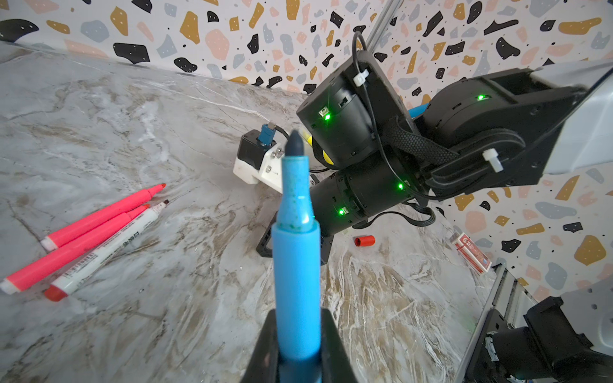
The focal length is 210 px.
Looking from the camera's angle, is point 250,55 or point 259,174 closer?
point 259,174

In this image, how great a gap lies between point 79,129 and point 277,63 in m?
0.491

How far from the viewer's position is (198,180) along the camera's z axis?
0.326m

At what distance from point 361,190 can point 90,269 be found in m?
0.259

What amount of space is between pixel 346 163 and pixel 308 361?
14.6cm

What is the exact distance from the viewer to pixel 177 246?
0.840ft

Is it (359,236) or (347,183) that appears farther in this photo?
(359,236)

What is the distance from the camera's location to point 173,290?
0.751ft

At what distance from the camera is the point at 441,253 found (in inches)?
19.72

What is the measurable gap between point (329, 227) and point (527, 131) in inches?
6.41

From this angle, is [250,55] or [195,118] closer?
[195,118]

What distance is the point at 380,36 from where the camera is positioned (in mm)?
714

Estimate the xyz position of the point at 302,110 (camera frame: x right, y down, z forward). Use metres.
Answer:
(-0.001, -0.065, 0.170)

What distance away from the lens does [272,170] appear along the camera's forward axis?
24.3cm

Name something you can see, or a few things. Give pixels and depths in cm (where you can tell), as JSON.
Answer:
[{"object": "white pen", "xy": [106, 244], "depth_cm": 21.4}, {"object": "blue pen", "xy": [296, 252]}]

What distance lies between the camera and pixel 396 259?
1.369ft

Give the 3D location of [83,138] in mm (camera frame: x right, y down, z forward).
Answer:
(-292, -76, 286)

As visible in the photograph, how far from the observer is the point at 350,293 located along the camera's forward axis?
12.80 inches
